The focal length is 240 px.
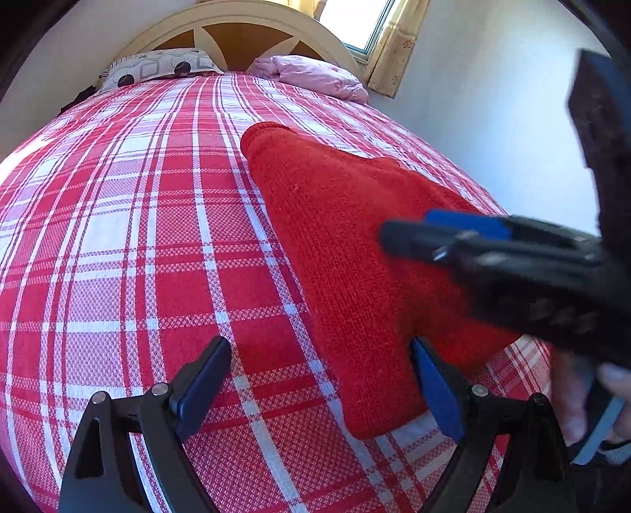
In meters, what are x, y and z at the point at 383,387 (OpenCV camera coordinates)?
(0.028, 0.049, 0.093)

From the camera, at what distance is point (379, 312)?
10.5 centimetres

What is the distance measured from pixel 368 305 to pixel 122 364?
0.423ft

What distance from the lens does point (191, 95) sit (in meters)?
0.452

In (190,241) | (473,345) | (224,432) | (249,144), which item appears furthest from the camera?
(249,144)

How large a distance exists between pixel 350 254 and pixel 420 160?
549mm

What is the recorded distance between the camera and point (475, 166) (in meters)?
1.370

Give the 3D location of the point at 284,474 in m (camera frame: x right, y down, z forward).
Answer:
(-0.015, 0.093, 0.082)

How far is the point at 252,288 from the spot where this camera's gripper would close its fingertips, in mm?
50

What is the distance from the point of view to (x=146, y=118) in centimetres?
28.0

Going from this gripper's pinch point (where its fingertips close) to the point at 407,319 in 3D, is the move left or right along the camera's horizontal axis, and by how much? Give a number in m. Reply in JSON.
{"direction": "right", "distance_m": 0.044}

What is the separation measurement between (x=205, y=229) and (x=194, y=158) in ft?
0.391

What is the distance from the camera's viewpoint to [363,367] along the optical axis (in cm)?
9.7

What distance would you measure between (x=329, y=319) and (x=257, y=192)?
0.155 m

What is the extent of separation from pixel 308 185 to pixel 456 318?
124 millimetres

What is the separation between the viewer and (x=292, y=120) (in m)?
0.435

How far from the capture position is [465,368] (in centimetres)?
12.0

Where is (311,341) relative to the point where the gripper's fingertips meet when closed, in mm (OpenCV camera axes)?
(-3, 5, 6)

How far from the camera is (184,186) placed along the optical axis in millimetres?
188

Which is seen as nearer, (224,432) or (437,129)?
(224,432)

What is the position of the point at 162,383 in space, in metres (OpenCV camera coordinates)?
(-0.058, 0.042, 0.070)

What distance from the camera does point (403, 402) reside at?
0.091 metres

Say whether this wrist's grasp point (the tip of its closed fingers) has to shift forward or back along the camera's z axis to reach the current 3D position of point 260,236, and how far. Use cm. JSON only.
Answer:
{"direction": "forward", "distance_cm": 4.8}

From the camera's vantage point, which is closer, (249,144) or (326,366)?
(326,366)

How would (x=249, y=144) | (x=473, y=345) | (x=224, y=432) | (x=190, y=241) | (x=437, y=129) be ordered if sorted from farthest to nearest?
1. (x=437, y=129)
2. (x=249, y=144)
3. (x=190, y=241)
4. (x=473, y=345)
5. (x=224, y=432)

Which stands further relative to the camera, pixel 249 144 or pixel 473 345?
pixel 249 144

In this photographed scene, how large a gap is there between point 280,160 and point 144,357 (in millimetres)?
160
